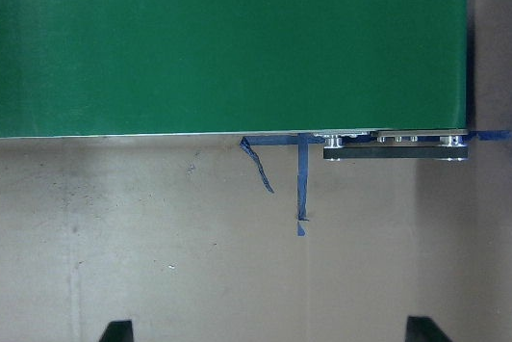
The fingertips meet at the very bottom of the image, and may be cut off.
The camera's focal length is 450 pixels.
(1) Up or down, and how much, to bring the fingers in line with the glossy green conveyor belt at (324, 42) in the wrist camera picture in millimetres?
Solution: Up by 140 millimeters
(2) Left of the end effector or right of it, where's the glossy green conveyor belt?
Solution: Right
